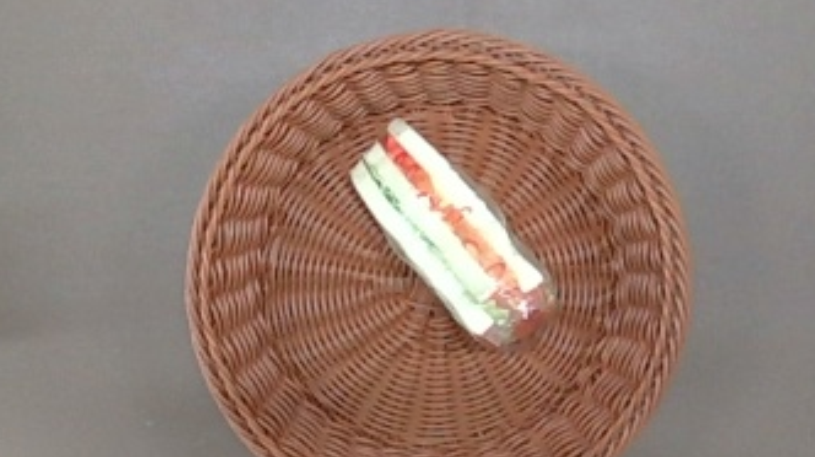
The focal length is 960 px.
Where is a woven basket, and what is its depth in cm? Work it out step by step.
Position in the image: (413, 426)
Edges: (263, 106), (612, 456)
Span in pixels = √((612 - 263)² + (456 - 106)²) = 494 px
Actual span ≈ 28.8 cm
Depth = focal length × actual span / span in pixels = 960 × 28.8 / 494 = 56.0 cm
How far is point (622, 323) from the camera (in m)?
0.586
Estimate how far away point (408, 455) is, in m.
0.608
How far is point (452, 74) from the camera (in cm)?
54.9
